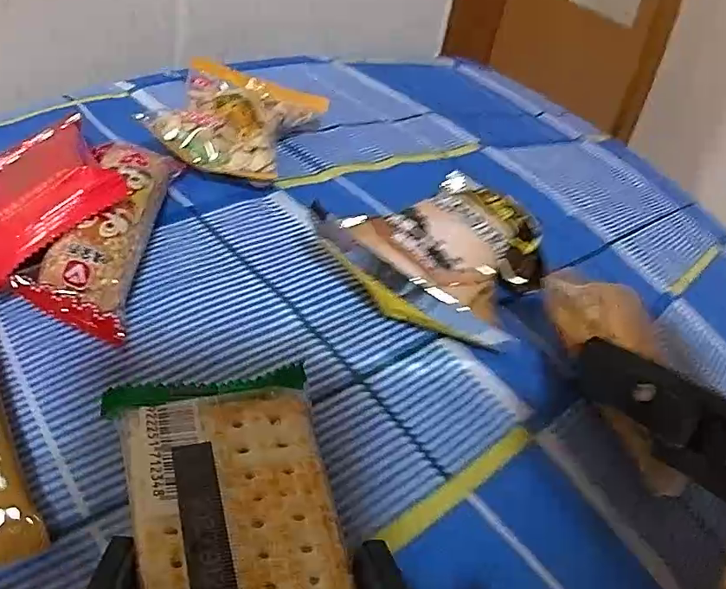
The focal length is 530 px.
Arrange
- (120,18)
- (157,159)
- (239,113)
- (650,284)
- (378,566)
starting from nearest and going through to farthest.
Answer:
1. (378,566)
2. (157,159)
3. (239,113)
4. (650,284)
5. (120,18)

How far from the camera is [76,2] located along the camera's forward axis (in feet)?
1.02

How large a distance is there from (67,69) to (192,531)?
37.9 cm

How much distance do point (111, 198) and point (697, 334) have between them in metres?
0.30

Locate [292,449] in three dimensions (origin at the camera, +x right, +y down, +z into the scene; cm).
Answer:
(-1.6, 3.7, 12.1)

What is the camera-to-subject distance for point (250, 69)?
1.256ft

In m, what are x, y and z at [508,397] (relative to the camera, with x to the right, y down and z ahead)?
(0.053, 0.034, 0.184)

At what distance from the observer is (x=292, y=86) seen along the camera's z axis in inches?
14.55

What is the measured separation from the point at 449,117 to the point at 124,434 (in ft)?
1.15

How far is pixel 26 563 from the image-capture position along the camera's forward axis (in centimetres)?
10.0

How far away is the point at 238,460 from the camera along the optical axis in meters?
0.12

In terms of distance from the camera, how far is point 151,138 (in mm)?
275

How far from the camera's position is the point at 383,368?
0.18m

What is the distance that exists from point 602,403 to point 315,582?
110 mm

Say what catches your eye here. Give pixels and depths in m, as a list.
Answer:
- blue checked cloth (555,586): 0.132 m
- nut pack (226,128): 0.251 m
- dark sesame pack (451,249): 0.193 m

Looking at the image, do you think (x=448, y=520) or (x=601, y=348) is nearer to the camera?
(x=448, y=520)

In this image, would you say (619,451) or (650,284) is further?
(650,284)

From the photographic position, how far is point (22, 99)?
1.064 ft
